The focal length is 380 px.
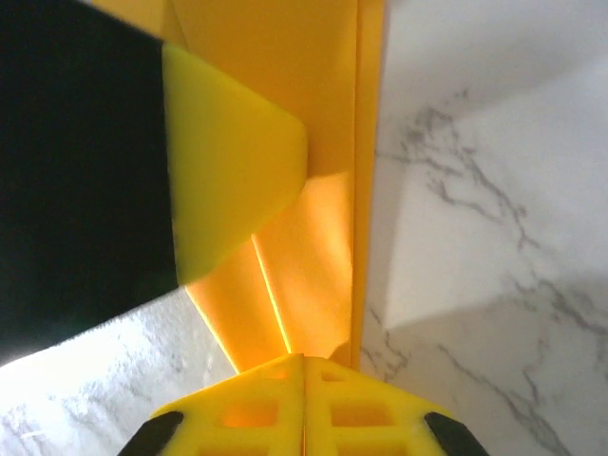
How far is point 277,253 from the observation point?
3.61 inches

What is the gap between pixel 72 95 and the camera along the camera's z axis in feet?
0.144

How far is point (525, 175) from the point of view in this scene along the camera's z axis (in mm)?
65

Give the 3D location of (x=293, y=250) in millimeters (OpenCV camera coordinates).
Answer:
(-3, 5, 89)

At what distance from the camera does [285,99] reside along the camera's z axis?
85 millimetres

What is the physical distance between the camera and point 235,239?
0.207 feet

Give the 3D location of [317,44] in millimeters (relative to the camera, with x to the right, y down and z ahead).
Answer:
(3, -40, 79)

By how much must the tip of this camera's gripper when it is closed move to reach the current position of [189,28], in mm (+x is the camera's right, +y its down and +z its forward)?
(-31, -90, 5)

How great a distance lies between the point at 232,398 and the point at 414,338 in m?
0.039

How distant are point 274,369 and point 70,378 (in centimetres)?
13.0

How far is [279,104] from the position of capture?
0.086 meters

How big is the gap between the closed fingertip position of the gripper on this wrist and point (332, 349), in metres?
0.011

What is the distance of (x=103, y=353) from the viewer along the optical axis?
0.478ft

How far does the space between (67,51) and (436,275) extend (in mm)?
70

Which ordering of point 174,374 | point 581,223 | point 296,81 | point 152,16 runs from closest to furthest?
point 581,223 < point 296,81 < point 152,16 < point 174,374

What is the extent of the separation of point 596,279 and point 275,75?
0.075 meters

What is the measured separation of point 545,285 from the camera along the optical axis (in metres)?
0.066

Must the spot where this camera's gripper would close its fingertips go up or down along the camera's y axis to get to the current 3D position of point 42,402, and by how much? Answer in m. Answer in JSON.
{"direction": "down", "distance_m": 0.047}

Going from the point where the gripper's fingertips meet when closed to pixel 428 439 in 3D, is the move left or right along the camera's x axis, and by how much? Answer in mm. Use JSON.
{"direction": "right", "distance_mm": 19}

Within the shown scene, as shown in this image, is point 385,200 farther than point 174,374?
No

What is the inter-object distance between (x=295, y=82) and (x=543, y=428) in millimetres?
85

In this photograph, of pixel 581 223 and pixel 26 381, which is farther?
pixel 26 381

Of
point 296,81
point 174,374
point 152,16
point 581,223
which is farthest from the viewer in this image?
point 174,374

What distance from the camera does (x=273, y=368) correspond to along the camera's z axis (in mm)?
82

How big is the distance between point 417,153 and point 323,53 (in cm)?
2.9

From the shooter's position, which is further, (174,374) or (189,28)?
(174,374)

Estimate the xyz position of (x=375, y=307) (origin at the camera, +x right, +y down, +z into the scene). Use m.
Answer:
(0.016, 0.017, 0.084)
